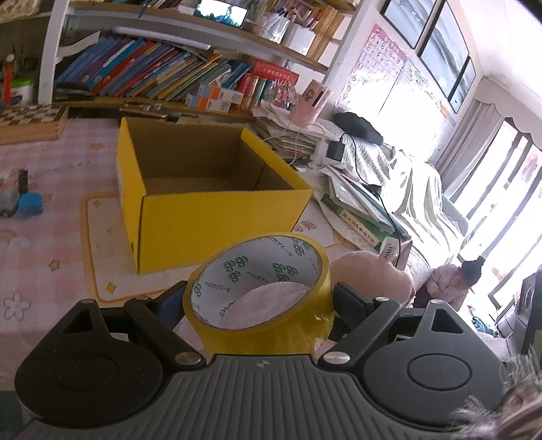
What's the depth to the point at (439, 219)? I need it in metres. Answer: approx. 2.303m
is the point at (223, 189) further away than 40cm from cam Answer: yep
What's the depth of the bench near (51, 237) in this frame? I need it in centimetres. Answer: approx. 25.8cm
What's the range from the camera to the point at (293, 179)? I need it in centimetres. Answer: approx. 38.9cm
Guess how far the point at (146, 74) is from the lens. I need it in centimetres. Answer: approx. 62.3cm
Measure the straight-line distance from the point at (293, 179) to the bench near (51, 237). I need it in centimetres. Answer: approx. 37.2cm
